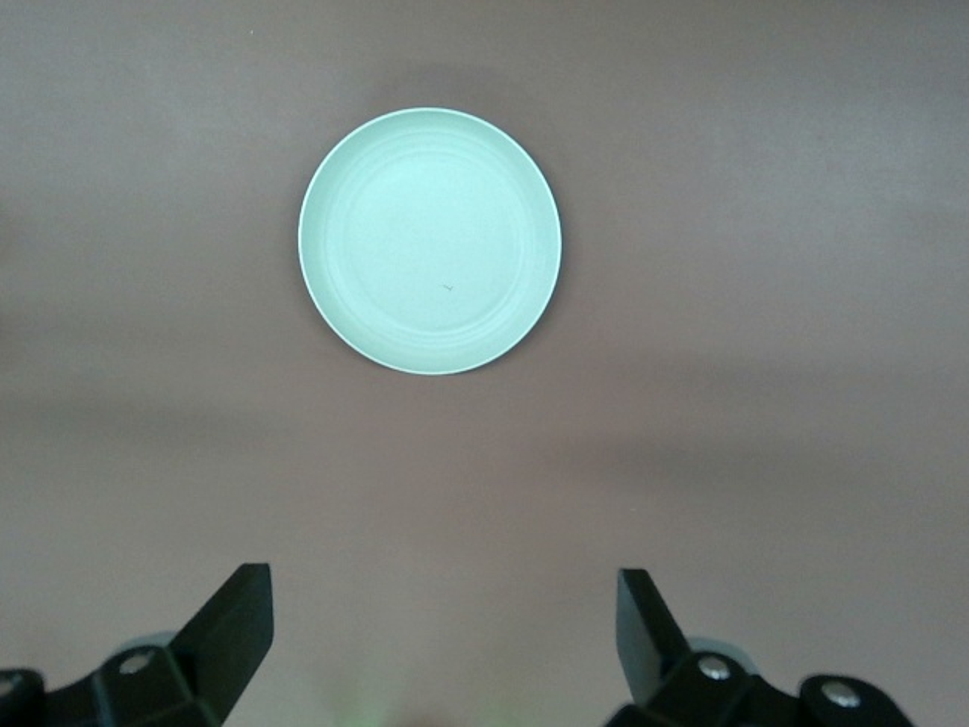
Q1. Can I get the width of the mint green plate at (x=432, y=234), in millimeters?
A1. The real-world width of the mint green plate at (x=432, y=234) is close to 229 mm.

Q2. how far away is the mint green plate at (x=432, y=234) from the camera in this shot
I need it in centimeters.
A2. The distance between the lens and the mint green plate at (x=432, y=234) is 52.4 cm.

